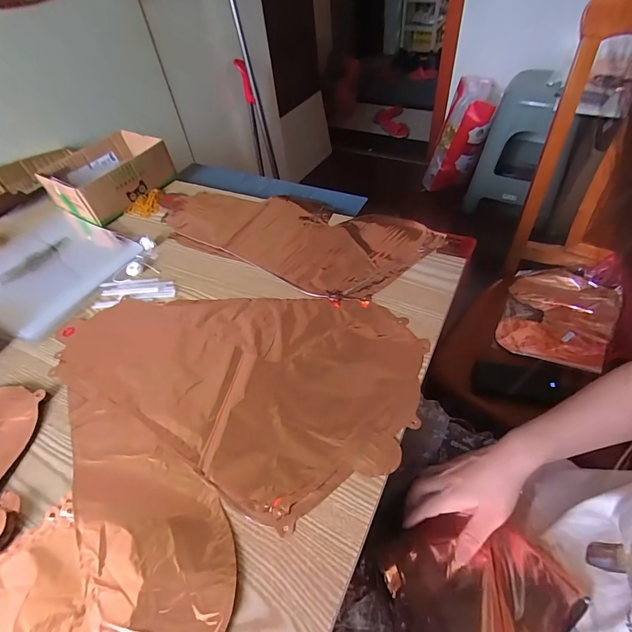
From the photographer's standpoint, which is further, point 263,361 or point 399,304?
point 399,304

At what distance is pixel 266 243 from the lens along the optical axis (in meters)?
0.600

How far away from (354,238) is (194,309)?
25.9 cm

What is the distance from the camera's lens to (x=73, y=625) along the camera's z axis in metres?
0.287

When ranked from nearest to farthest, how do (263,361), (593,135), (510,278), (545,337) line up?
(263,361)
(545,337)
(510,278)
(593,135)

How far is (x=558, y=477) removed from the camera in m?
0.421

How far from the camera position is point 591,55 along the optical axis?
745mm

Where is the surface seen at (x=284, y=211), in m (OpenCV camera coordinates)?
(-0.054, -0.180, 0.655)

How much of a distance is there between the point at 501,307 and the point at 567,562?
2.363 feet

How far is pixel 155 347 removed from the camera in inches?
18.58

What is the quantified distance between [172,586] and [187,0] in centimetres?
124.2

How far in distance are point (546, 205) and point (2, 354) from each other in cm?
208.7

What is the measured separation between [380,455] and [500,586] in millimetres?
163

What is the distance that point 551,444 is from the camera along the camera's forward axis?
36.5 cm

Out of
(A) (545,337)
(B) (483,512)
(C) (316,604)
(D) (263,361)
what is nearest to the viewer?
(C) (316,604)

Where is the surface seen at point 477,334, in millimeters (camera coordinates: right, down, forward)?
(386, 45, 891)

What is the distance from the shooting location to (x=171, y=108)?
42.04 inches

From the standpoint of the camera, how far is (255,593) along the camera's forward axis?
0.292m

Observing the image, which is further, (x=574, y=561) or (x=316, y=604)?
(x=574, y=561)

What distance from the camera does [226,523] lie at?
0.328 m

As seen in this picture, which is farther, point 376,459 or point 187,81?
point 187,81

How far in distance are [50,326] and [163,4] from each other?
0.968m

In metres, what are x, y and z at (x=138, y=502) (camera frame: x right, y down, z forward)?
(-0.164, 0.172, 0.345)
